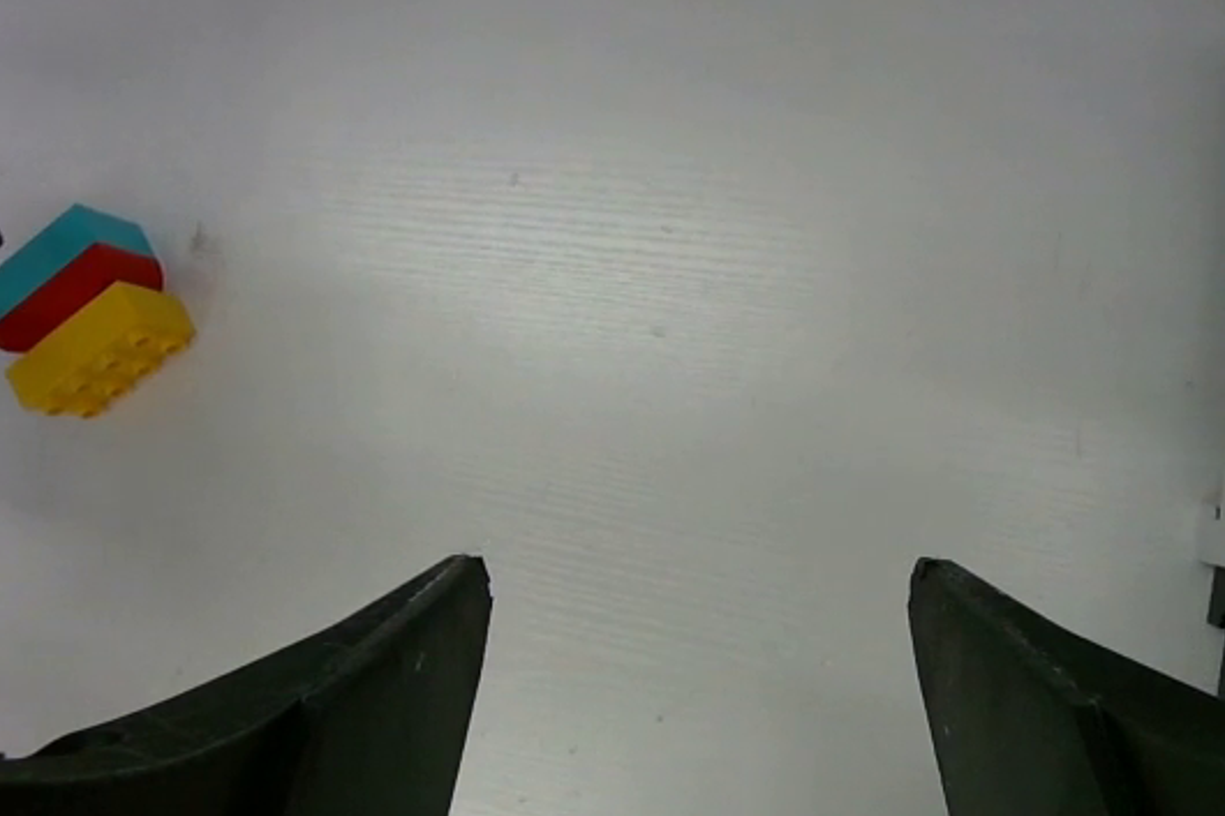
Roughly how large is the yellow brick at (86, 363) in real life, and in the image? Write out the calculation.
Physical size ≈ 6.9 cm
Endpoints: (31, 408), (170, 297)
Size in the image = √((170 - 31)² + (408 - 297)²) = 178 px
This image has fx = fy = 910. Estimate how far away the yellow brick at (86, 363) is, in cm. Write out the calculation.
Distance = focal length · physical size / size in the image = 910 · 6.9 / 178 = 35.3 cm
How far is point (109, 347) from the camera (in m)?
0.352
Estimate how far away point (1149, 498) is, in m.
0.299
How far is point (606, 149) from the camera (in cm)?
34.4
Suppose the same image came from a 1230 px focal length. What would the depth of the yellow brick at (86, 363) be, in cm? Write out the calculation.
Distance = focal length · physical size / size in the image = 1230 · 6.9 / 178 = 47.7 cm
